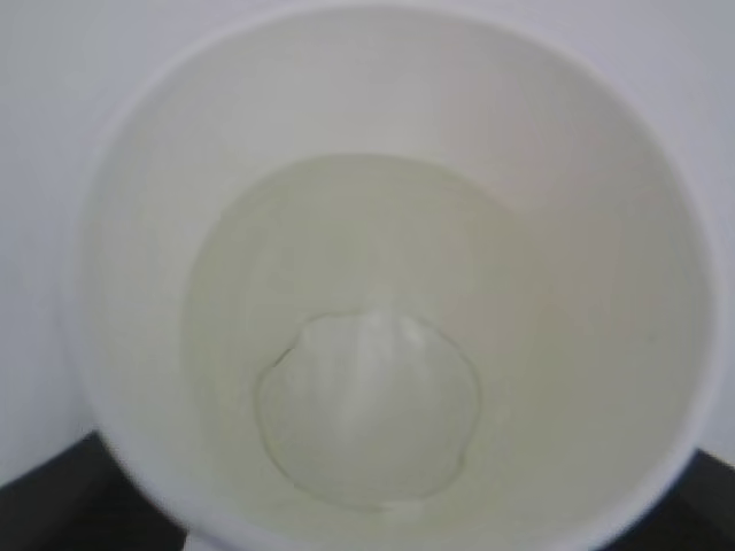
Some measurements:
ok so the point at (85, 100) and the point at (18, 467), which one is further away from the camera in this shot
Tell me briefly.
It's the point at (85, 100).

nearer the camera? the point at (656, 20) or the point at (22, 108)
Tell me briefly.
the point at (22, 108)

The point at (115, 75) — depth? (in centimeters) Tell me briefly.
The depth is 25.0 centimeters.

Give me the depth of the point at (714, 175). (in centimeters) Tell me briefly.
Around 24.0 centimeters.

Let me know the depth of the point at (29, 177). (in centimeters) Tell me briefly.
That's 21.8 centimeters.

